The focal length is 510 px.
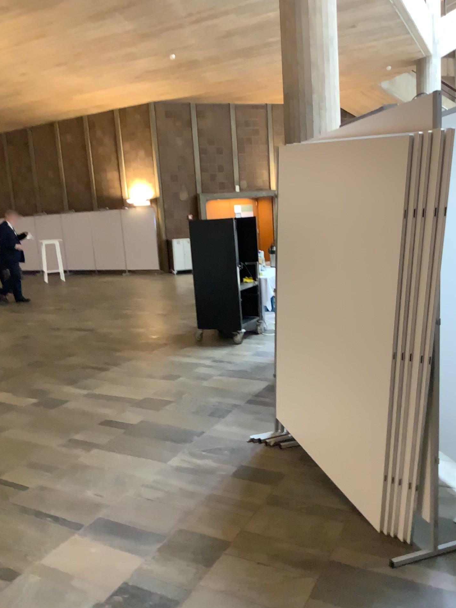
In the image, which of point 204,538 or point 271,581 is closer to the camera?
point 271,581

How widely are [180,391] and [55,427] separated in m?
1.11

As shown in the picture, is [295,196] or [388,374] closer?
[388,374]

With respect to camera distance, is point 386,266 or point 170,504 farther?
point 170,504

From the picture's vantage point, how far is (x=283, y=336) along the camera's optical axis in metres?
3.22

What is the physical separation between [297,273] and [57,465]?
1.97m

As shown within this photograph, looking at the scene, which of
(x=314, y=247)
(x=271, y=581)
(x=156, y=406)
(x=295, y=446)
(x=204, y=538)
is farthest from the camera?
(x=156, y=406)

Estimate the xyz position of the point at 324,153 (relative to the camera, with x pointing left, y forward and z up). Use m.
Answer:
(-0.48, 2.52, 0.75)

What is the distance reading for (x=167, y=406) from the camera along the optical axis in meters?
4.21

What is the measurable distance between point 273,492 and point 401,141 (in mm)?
1914

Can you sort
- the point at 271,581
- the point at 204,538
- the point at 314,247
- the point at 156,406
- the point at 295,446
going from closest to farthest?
the point at 271,581
the point at 204,538
the point at 314,247
the point at 295,446
the point at 156,406

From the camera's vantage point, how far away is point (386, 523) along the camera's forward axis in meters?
2.37

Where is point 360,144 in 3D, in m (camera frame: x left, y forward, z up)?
(-0.58, 2.23, 0.70)

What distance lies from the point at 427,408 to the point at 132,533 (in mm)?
1539

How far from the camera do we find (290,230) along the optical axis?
2966 millimetres

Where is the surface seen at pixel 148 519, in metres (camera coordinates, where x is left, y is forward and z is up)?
(0.41, 2.65, -1.12)

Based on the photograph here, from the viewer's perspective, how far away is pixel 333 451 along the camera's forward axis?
9.02 ft

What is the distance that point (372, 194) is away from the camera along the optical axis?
220 centimetres

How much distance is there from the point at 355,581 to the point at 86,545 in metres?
1.26

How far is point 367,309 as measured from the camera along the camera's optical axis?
2.32 m

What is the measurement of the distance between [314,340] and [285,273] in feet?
1.57

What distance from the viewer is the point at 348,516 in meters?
2.54

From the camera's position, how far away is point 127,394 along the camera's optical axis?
14.9 ft
